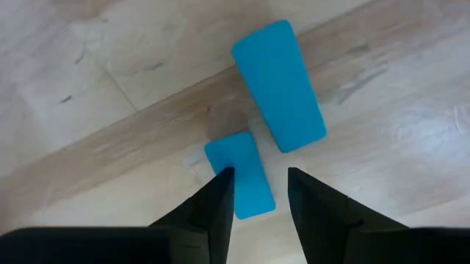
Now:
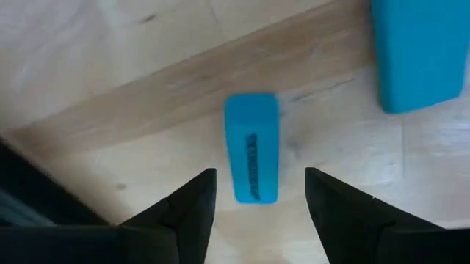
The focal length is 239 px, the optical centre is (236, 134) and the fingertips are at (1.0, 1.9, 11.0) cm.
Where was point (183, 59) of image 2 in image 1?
[100, 128]
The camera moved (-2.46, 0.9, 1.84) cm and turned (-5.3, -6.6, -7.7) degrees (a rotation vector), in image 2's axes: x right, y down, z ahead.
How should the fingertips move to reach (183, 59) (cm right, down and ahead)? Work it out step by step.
Same point in image 1: (100, 128)
Lens distortion: small
With the camera's turn undone = (100, 128) rotated by (5.3, 6.6, 7.7) degrees = (137, 91)
Disparity in x = 137 − 183 = -46 px
Pixels from centre = 137 − 236 = -99 px
Depth = (focal length × move right − pixels from centre × move ahead) ÷ disparity = (239 × (-2.46) − (-99) × 1.84) ÷ (-46) = (-587.94 − (-182.16)) ÷ (-46) = -405.78 ÷ (-46) = 8.8 cm
Right of the camera = (x − centre x) × depth ÷ focal length = (183 − 236) × 8.8 ÷ 239 = -2.0 cm
Down from the camera = (y − centre y) × depth ÷ focal length = (59 − 134) × 8.8 ÷ 239 = -2.8 cm
From the fingertips = (right, down, depth) − fingertips = (-2.0, -2.8, 8.8) − (1.0, 1.9, 11.0) = (-3.0, -4.7, -2.2) cm
Between the fingers? no
